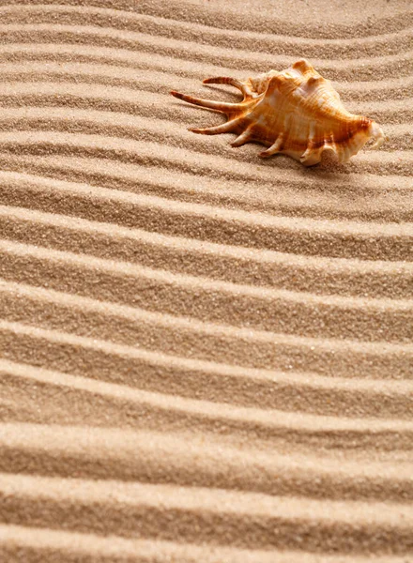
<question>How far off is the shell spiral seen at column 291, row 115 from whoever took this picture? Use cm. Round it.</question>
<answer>57 cm</answer>
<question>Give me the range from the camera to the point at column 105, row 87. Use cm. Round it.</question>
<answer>61 cm</answer>
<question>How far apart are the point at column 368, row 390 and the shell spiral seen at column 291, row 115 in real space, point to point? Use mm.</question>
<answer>173 mm</answer>
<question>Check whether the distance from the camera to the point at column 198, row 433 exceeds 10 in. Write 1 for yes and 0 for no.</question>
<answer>1</answer>
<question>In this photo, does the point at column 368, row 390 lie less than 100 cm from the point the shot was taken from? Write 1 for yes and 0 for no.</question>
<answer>1</answer>
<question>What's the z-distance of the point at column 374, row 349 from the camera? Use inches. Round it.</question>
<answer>20 in</answer>
